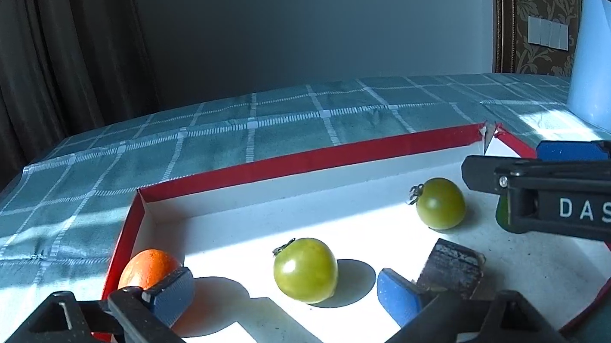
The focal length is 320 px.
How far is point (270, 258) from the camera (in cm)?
20.1
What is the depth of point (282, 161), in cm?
24.2
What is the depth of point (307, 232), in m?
0.22
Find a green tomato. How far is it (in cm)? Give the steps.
Position in the image: (305, 269)
Edges: (273, 270), (337, 270)
Size in pixels = 337 - 273 = 64 px
Physical size ~ 3.3 cm
Depth = focal length * physical size / size in pixels = 320 * 3.3 / 64 = 16.5 cm
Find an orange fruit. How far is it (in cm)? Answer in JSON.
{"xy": [149, 265], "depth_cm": 15.1}
